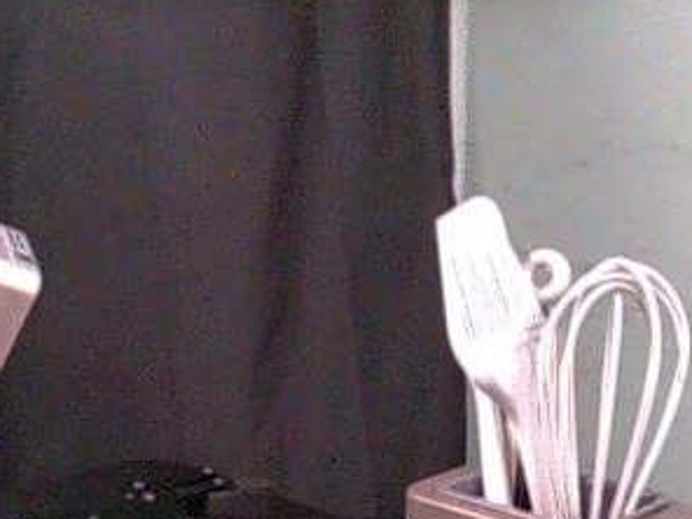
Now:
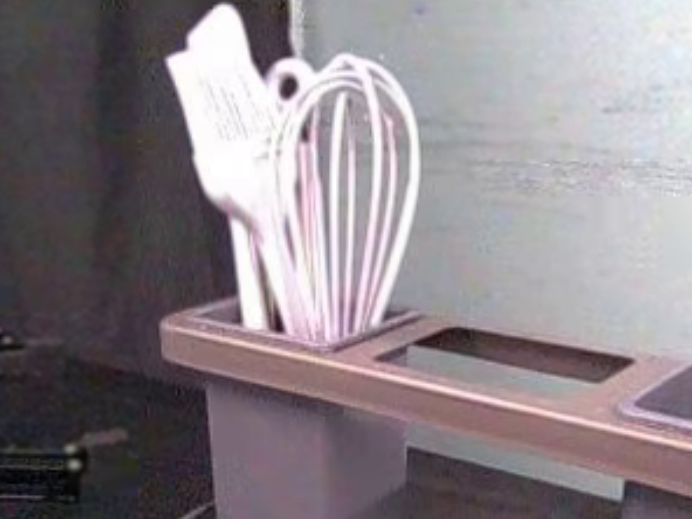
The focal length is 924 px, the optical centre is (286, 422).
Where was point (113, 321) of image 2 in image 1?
[265, 445]
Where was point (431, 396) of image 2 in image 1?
out of view
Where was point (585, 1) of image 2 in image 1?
out of view
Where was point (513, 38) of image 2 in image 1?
[681, 194]
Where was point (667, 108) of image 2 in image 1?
out of view
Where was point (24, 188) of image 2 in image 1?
[195, 316]
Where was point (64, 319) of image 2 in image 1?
[220, 440]
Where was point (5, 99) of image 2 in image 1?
[186, 234]
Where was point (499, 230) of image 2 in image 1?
hidden
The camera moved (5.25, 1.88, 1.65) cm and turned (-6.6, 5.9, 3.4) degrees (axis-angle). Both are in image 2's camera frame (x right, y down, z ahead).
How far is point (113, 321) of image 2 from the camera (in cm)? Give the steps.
In image 1: (265, 445)
Lens distortion: small
Corrected for the turn = (265, 445) rotated by (6.6, -5.9, -3.4) degrees = (167, 342)
Disparity in x = 167 − 113 = 54 px
Pixels from centre = 167 − 286 = -119 px
Depth = (focal length × move right − pixels from centre × move ahead) ÷ disparity = (924 × 5.25 − (-119) × 1.65) ÷ 54 = (4851 − (-196.35)) ÷ 54 = 5047.35 ÷ 54 = 93.5 cm
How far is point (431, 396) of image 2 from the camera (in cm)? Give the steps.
In image 1: out of view, so can't triangulate
Depth by eye ≈ 24.5 cm
